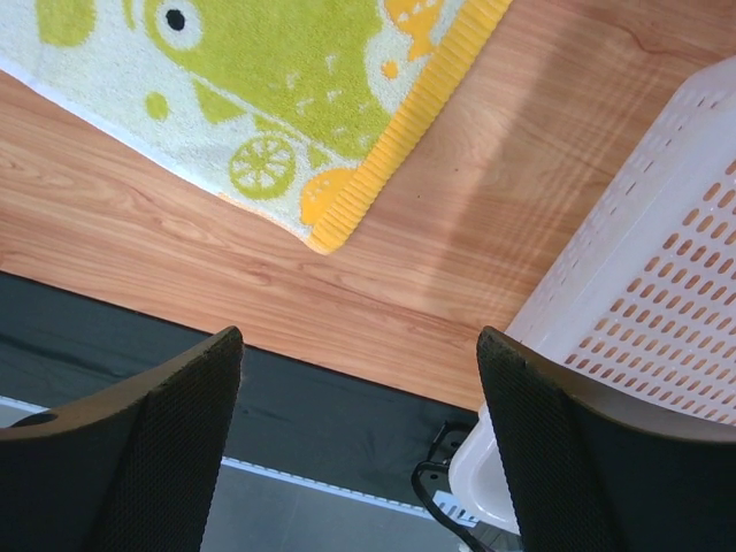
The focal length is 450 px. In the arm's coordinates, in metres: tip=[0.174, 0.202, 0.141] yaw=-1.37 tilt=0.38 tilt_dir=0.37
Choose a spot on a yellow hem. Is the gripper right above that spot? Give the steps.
Yellow hem: pixel (478, 16)
Spot straight below the gripper: (376, 207)
Error right in the image ~ 0.047 m
Error up in the image ~ 0.098 m
Image right, in the arm's axes = (cos(yaw), sin(yaw)) = (cos(-1.37), sin(-1.37)) = (0.199, -0.980)
Image up, in the arm's axes = (-sin(yaw), cos(yaw)) = (0.980, 0.199)
Move = error right * image right + error up * image up = 0.047 * (0.199, -0.980) + 0.098 * (0.980, 0.199) = (0.105, -0.027) m
New position = tip + move = (0.174, 0.202) + (0.105, -0.027) = (0.279, 0.175) m
Distance to move = sqrt(0.105**2 + (-0.027)**2) = 0.108 m
Lined up (within 0.02 m)? 0.108 >= 0.02, so no
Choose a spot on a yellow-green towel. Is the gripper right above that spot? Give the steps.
Yellow-green towel: pixel (288, 106)
Spot straight below the gripper: (376, 207)
Error right in the image ~ -0.047 m
Error up in the image ~ 0.055 m
Image right, in the arm's axes = (cos(yaw), sin(yaw)) = (cos(-1.37), sin(-1.37)) = (0.199, -0.980)
Image up, in the arm's axes = (-sin(yaw), cos(yaw)) = (0.980, 0.199)
Move = error right * image right + error up * image up = -0.047 * (0.199, -0.980) + 0.055 * (0.980, 0.199) = (0.045, 0.057) m
New position = tip + move = (0.174, 0.202) + (0.045, 0.057) = (0.219, 0.259) m
Distance to move = sqrt(0.045**2 + 0.057**2) = 0.073 m
Lined up (within 0.02 m)? 0.073 >= 0.02, so no
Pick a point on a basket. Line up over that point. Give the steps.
Basket: pixel (633, 309)
Spot straight below the gripper: (376, 207)
Error right in the image ~ 0.161 m
Error up in the image ~ -0.060 m
Image right, in the arm's axes = (cos(yaw), sin(yaw)) = (cos(-1.37), sin(-1.37)) = (0.199, -0.980)
Image up, in the arm's axes = (-sin(yaw), cos(yaw)) = (0.980, 0.199)
Move = error right * image right + error up * image up = 0.161 * (0.199, -0.980) + (-0.060) * (0.980, 0.199) = (-0.027, -0.170) m
New position = tip + move = (0.174, 0.202) + (-0.027, -0.170) = (0.147, 0.032) m
Distance to move = sqrt((-0.027)**2 + (-0.170)**2) = 0.172 m
Already lined up (within 0.02 m)? 0.172 >= 0.02, so no
